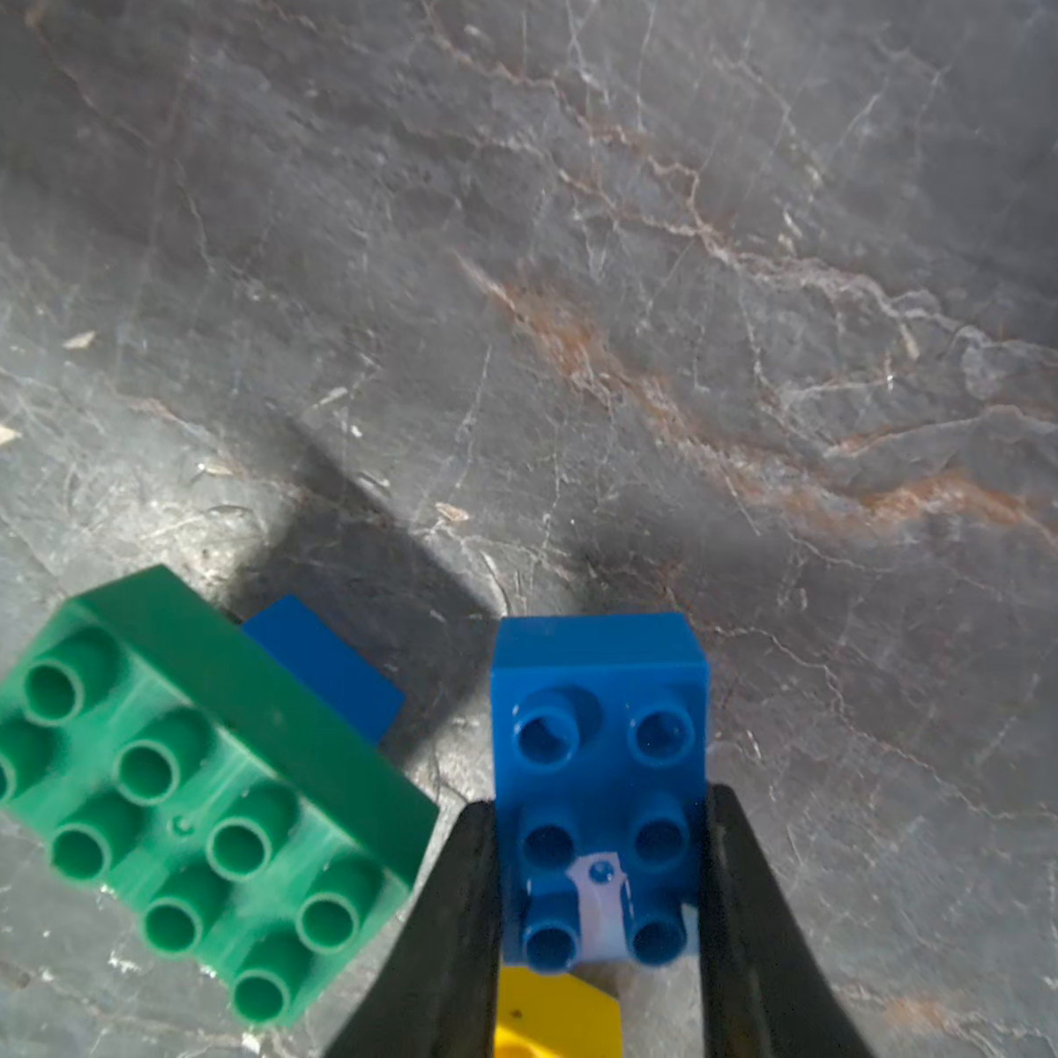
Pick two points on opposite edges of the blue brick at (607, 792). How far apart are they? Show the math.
Real size: about 3.1 cm
Edges: (496, 796), (704, 790)
Size in the image = sqrt((704 - 496)^2 + (796 - 790)^2) = 208 px
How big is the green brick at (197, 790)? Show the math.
Real size: about 6.1 cm
Edges: (25, 652), (374, 932)
Size in the image = sqrt((374 - 25)^2 + (932 - 652)^2) = 447 px
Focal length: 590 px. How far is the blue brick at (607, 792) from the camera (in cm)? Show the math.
Distance from the camera = focal length * real size / size in the image = 590 * 3.1 / 208 = 8.8 cm
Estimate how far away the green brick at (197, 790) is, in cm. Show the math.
Distance from the camera = focal length * real size / size in the image = 590 * 6.1 / 447 = 8.1 cm
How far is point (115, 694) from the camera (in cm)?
8.5
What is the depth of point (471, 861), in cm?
7.9
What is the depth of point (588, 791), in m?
0.087
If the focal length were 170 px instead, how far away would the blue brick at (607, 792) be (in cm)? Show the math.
Distance from the camera = focal length * real size / size in the image = 170 * 3.1 / 208 = 2.5 cm
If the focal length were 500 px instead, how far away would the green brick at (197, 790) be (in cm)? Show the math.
Distance from the camera = focal length * real size / size in the image = 500 * 6.1 / 447 = 6.8 cm
